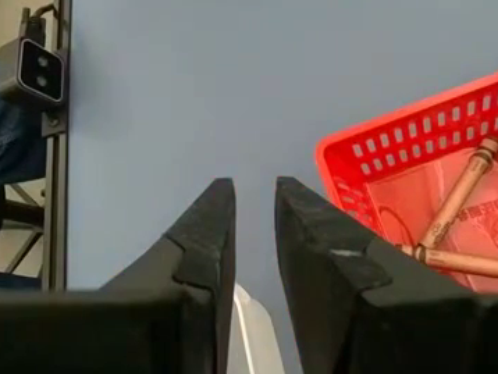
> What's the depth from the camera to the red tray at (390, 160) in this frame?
From the lens, the red tray at (390, 160) is about 24.2 cm away.
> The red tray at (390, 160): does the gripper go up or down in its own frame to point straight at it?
In the end effector's frame, the vertical direction toward the red tray at (390, 160) is down.
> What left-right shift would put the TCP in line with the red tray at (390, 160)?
Taken left-right from the claw, the red tray at (390, 160) is located 8.5 cm to the right.
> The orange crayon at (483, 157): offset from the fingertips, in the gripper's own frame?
The TCP reaches the orange crayon at (483, 157) after a tool-frame translation of 12.9 cm to the right, 4.3 cm down and 11.5 cm forward.
